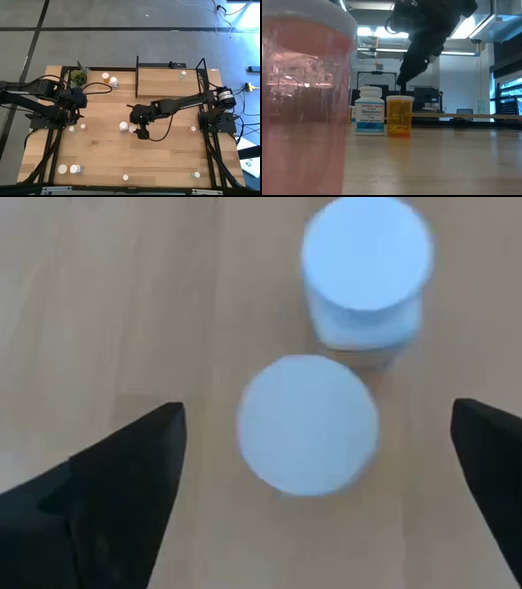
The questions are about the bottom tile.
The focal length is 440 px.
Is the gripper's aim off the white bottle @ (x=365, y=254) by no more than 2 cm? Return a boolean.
False
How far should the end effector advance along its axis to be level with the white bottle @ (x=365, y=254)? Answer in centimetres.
3.9
